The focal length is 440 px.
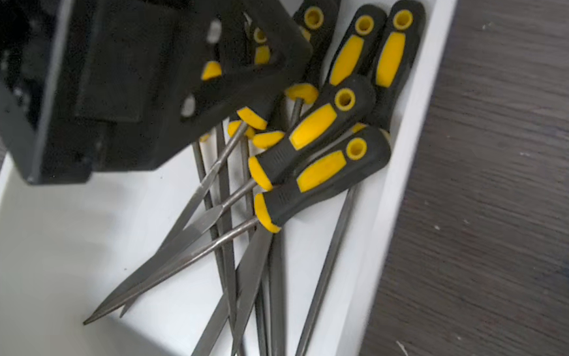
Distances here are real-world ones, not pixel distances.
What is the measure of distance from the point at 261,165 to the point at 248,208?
0.026m

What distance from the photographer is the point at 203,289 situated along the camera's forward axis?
21.3cm

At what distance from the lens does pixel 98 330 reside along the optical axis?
22.3cm

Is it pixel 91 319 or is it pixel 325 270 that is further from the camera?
pixel 91 319

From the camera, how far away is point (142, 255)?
22.9cm

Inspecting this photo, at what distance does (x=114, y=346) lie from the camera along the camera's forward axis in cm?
21.9

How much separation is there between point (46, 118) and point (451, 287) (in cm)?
15.1

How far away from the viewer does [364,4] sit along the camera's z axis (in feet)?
0.626

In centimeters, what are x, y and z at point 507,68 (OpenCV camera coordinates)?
(9.5, -4.3, 18.3)

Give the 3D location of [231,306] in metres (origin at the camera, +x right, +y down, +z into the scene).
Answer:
(-0.024, 0.055, 0.199)

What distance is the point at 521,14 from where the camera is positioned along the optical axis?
18.5 cm

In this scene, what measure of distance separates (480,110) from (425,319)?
0.086m

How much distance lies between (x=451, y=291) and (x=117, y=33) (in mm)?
146

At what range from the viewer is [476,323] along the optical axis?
167mm

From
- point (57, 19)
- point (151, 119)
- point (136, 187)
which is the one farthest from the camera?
point (136, 187)

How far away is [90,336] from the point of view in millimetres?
219

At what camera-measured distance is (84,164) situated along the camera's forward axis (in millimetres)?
113

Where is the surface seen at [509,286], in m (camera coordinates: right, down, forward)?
(0.089, 0.040, 0.165)

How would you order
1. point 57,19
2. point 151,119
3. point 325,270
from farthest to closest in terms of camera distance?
1. point 325,270
2. point 151,119
3. point 57,19

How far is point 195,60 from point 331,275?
0.354 ft

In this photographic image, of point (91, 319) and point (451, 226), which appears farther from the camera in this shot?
point (91, 319)

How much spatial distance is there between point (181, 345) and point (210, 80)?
0.125 meters

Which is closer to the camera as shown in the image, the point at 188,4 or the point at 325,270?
the point at 188,4
